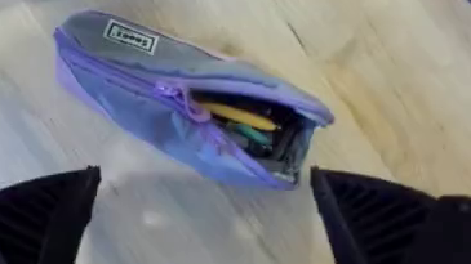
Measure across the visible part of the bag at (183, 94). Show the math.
Real span ≈ 21.1 cm
Endpoints: (56, 28), (305, 159)
Apparent span = √((305 − 56)² + (159 − 28)²) = 281 px
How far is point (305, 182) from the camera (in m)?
0.422
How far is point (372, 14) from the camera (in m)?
0.435
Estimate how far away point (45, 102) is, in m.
0.402
